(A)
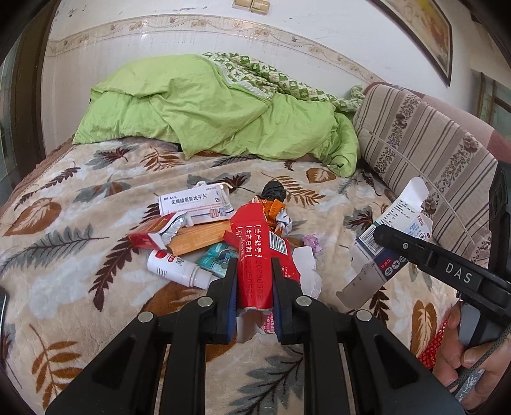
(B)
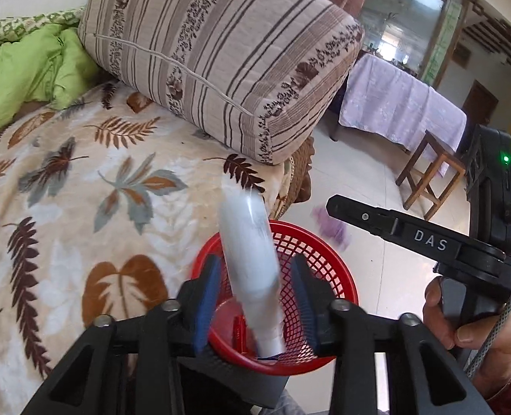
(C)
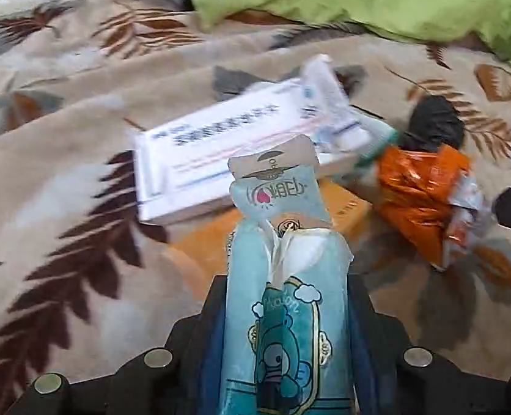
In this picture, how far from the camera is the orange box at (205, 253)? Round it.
0.17 meters
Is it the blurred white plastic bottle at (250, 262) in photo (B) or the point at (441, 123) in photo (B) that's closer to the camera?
the blurred white plastic bottle at (250, 262) in photo (B)
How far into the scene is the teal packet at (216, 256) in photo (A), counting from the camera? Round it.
0.24 meters
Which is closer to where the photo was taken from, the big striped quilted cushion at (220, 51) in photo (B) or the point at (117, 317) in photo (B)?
the point at (117, 317) in photo (B)
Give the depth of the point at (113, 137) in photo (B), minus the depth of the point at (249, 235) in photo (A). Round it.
0.29 meters
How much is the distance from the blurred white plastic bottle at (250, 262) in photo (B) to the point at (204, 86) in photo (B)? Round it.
0.38 meters
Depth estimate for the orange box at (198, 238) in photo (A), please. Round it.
0.24 meters
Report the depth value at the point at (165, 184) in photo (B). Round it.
0.34 meters
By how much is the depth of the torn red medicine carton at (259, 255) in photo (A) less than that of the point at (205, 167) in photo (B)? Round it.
0.29 meters
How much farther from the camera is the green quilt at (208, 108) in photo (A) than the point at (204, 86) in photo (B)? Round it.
0.12 meters
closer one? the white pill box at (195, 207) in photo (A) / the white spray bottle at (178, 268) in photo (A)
the white spray bottle
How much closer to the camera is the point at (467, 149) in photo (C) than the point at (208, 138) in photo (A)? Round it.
0.23 meters
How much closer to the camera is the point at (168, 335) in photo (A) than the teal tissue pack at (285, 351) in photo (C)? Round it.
0.03 meters
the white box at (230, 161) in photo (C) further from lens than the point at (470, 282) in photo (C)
no
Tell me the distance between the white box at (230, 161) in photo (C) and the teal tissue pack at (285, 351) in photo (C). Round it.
0.07 meters
